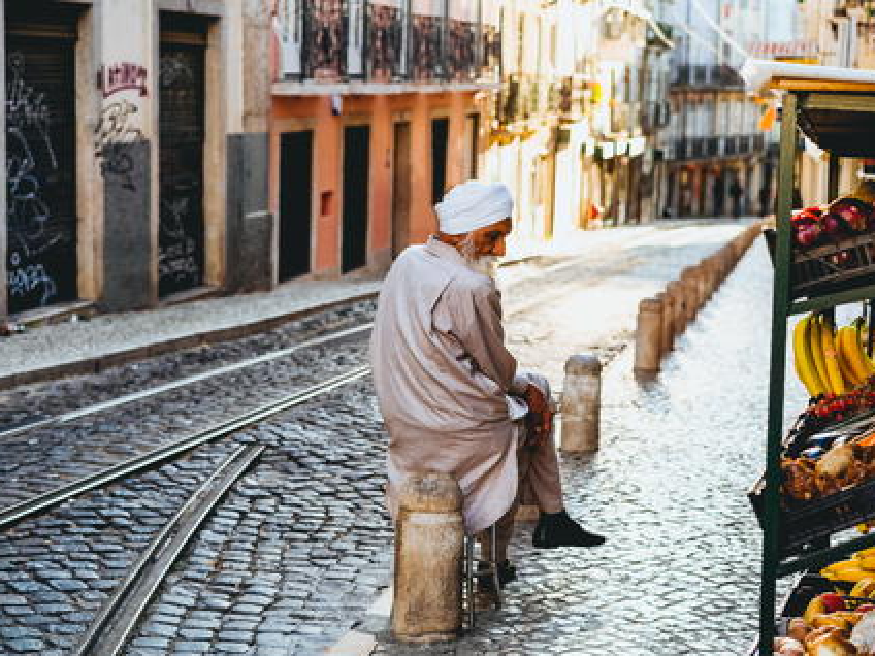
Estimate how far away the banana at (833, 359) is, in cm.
798.8
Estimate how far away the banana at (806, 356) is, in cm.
798.8
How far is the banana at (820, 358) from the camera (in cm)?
799.6
